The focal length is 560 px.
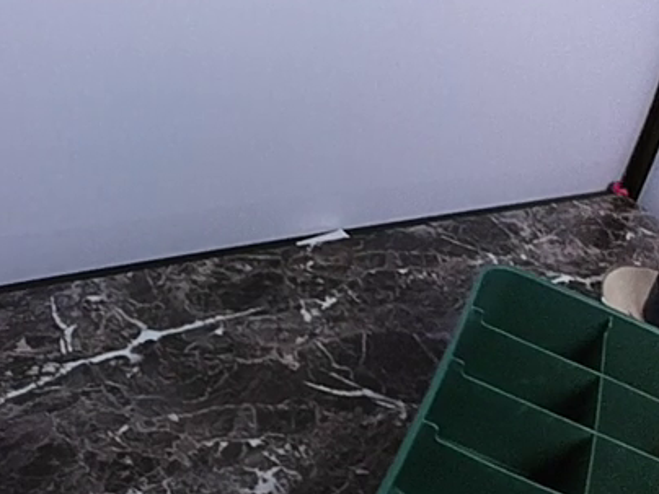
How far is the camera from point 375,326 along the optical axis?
48.7 cm

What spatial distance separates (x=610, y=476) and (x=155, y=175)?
43.5 centimetres

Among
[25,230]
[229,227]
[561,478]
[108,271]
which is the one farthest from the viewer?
[229,227]

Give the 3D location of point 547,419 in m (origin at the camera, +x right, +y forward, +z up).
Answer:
(0.146, 0.340, -0.111)

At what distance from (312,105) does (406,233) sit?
0.617 feet

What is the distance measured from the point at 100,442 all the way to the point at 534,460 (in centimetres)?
30.0

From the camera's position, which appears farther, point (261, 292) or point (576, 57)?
point (576, 57)

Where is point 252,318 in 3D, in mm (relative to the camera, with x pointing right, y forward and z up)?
(-65, 470, -61)

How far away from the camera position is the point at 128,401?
0.376 meters

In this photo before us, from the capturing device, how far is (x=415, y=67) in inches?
21.15

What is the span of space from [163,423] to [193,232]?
0.212m

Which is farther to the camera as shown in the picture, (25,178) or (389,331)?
(389,331)

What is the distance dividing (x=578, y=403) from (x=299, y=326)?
0.236 metres

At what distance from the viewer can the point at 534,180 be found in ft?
2.423

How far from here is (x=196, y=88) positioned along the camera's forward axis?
44.3cm

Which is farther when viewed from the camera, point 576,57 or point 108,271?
point 576,57

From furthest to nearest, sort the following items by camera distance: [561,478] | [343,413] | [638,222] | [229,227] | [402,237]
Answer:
[638,222], [402,237], [229,227], [343,413], [561,478]

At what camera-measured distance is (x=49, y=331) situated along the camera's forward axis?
0.414m

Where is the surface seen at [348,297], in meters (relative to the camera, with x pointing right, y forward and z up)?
(0.017, 0.511, -0.046)

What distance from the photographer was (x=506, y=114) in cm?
63.9

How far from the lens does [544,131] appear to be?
2.264 feet

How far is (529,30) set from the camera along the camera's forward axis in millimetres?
579

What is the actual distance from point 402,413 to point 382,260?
192mm
